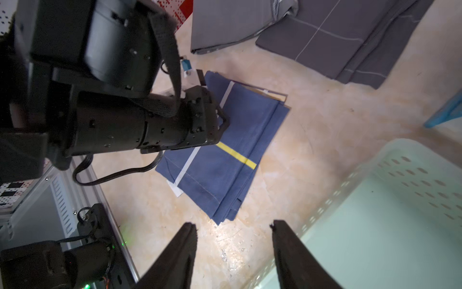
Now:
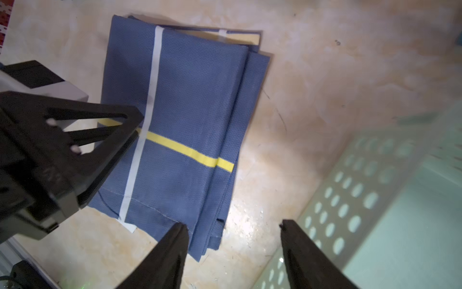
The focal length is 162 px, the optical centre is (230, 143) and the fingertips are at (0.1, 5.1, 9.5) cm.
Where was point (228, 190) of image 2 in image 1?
[248, 181]
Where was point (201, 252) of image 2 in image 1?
[221, 219]
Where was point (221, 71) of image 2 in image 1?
[261, 110]
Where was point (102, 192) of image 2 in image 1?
[169, 163]
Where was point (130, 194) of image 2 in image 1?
[186, 170]
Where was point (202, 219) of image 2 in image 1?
[228, 196]
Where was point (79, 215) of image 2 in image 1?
[151, 178]
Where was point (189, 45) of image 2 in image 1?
[246, 93]
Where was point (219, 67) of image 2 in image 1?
[260, 108]
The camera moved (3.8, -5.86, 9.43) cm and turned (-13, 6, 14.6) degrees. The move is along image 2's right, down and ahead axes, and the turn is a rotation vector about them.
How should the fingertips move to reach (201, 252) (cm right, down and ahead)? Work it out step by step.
Same point in image 1: (221, 219)
Lens distortion: small
Corrected for the turn = (221, 219) rotated by (13, -6, -14.6) degrees = (219, 180)
Shift in y = 180 - 252 = -72 px
Pixels from centre = 180 - 143 = 37 px
Depth = (focal length * move down - pixels from centre * move ahead) / shift = (162 * (-5.86) - 37 * 9.43) / (-72) = (-949.32 - 348.91) / (-72) = -1298.23 / (-72) = 18.0 cm
Right of the camera: about -3.2 cm
Down from the camera: about 11.3 cm
Offset = (right, down, depth) - fingertips = (-3.2, 11.3, 18.0) - (0.1, 5.1, 9.5) = (-3.3, 6.2, 8.5) cm
If I closed now, would that point be between the fingertips? no
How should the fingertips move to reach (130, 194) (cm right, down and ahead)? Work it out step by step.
Same point in image 1: (186, 170)
Lens distortion: small
Corrected for the turn = (186, 170) rotated by (13, -6, -14.6) degrees = (172, 146)
Shift in y = 146 - 194 = -48 px
Pixels from centre = 146 - 143 = 3 px
Depth = (focal length * move down - pixels from centre * move ahead) / shift = (162 * (-5.86) - 3 * 9.43) / (-48) = (-949.32 - 28.29) / (-48) = -977.61 / (-48) = 20.4 cm
Right of the camera: about -12.6 cm
Down from the camera: about 6.1 cm
Offset = (right, down, depth) - fingertips = (-12.6, 6.1, 20.4) - (0.1, 5.1, 9.5) = (-12.7, 1.0, 10.9) cm
If I closed now, would that point be between the fingertips? no
